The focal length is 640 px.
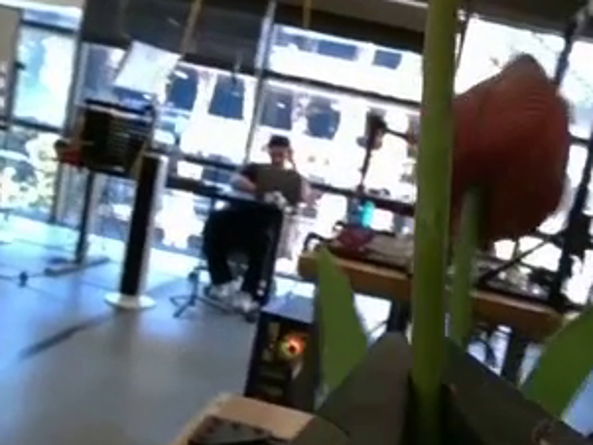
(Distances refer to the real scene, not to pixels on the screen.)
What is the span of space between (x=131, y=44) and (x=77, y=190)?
1066 millimetres

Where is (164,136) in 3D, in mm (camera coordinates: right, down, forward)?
(-903, -590, 4586)

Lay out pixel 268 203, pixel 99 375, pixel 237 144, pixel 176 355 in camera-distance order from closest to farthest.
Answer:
pixel 99 375 < pixel 176 355 < pixel 268 203 < pixel 237 144

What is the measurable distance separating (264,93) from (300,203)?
2.885 ft

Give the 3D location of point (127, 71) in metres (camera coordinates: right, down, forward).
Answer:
(-1.134, -1.017, 4.511)

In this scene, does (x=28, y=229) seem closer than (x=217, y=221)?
No

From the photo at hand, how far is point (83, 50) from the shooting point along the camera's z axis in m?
4.66

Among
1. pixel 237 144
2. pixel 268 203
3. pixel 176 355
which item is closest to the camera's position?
pixel 176 355

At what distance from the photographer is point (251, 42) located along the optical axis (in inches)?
179.99

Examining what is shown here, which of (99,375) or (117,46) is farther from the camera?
(117,46)

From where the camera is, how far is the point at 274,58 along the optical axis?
14.982 feet

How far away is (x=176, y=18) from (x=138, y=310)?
2.10 meters

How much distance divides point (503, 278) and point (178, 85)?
3129 mm

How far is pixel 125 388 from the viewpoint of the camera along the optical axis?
2.70 meters

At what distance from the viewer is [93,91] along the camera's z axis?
15.321 ft

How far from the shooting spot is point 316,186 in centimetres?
454.7

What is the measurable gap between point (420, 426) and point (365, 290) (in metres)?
1.66

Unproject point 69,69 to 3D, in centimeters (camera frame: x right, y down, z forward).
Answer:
(-156.2, -105.7, 466.4)

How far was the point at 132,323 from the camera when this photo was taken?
11.657 feet

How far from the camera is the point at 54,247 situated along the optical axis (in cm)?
460.0

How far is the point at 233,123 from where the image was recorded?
4571 millimetres

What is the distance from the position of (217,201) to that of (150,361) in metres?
1.37

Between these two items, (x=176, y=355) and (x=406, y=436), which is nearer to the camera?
(x=406, y=436)
